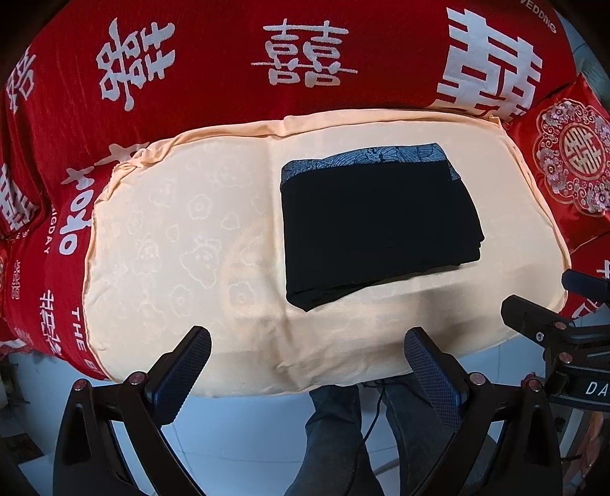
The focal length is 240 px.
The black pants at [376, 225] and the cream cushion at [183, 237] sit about 303 mm from each other.
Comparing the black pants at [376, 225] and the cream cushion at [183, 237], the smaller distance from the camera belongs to the black pants.
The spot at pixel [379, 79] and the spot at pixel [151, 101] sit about 432 mm from each other.
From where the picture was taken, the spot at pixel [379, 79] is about 326 mm away.
